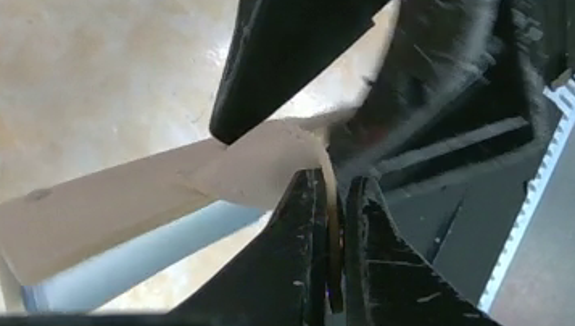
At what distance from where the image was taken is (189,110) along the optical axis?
0.405m

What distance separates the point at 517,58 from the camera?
14.5cm

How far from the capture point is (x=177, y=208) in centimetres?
18.6

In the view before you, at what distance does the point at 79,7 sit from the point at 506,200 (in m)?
0.326

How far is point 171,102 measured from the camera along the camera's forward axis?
401 millimetres

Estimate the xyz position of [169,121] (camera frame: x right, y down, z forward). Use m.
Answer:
(-0.066, -0.024, 0.401)

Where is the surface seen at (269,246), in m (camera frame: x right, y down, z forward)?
(-0.002, 0.012, 0.102)

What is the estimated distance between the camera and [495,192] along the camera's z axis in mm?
505

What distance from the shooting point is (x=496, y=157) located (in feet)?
0.637

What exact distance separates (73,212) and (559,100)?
434 mm

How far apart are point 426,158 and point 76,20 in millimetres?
250

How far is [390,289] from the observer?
86 millimetres

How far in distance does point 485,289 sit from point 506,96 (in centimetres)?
36.6

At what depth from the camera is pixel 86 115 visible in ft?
1.248

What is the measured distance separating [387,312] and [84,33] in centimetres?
33.3

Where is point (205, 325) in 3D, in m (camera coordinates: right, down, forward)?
(-0.004, 0.008, 0.034)

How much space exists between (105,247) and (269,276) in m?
0.101

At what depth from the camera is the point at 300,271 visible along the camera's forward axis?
0.092 metres
